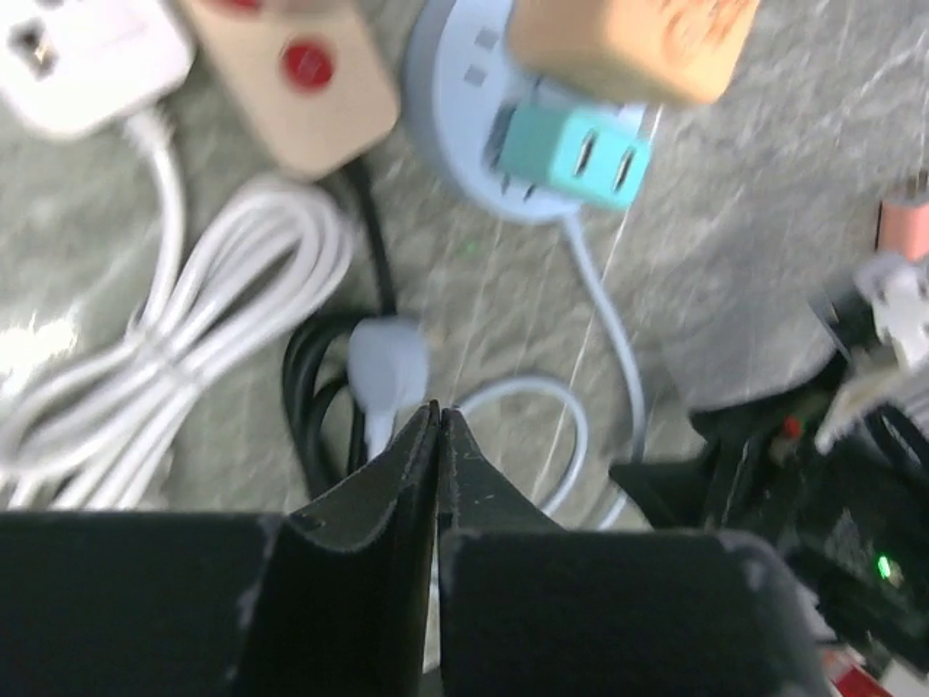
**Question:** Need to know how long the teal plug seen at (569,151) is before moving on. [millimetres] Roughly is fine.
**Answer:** approx. 51 mm

